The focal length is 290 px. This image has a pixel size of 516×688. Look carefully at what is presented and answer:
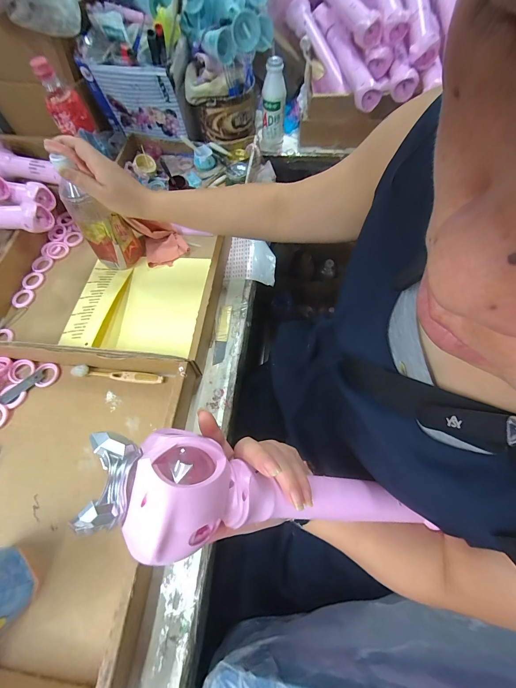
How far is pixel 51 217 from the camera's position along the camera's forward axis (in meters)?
0.511

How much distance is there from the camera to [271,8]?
622 millimetres

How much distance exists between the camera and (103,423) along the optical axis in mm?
411

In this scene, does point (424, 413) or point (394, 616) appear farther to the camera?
point (394, 616)

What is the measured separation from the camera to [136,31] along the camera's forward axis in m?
0.523

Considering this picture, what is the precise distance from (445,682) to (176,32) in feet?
3.430

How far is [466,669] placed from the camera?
0.354 meters

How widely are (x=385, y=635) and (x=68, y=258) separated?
0.757 m

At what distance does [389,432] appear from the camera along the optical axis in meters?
0.262

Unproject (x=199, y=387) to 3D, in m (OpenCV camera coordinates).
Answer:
(-0.087, 0.064, 0.437)

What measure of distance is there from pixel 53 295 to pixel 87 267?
0.075m

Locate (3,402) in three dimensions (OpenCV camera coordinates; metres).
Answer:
(-0.365, 0.085, 0.421)

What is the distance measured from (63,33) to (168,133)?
20.4 cm

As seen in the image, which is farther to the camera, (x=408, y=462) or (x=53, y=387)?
(x=53, y=387)

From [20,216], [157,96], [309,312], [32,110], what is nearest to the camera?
[20,216]

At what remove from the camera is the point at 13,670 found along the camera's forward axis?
29.9 centimetres

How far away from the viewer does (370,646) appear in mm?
359

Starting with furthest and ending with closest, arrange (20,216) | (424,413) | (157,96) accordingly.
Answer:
(157,96), (20,216), (424,413)

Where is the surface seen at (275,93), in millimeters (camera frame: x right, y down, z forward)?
(37, -519, 607)

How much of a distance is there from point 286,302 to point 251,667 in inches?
37.44

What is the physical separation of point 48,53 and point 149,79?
17.5cm

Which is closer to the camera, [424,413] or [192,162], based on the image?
[424,413]

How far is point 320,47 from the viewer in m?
0.661
